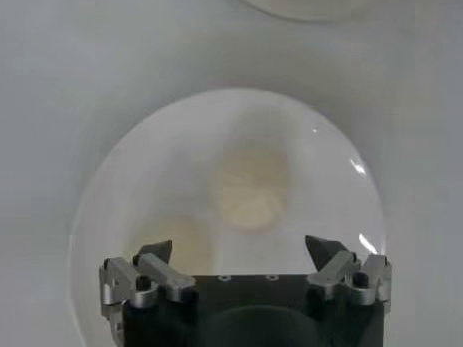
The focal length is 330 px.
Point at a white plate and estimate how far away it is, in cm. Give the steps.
Pixel: (148, 200)
Edges: (71, 248), (355, 151)
Span in the image = √((355 - 71)² + (248 - 151)²) = 300 px
Physical span ≈ 28.5 cm
Depth = focal length × physical span / span in the image = 330 × 28.5 / 300 = 31.4 cm
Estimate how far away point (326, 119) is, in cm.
33.0
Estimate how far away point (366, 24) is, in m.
0.375
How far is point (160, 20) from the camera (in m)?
0.314
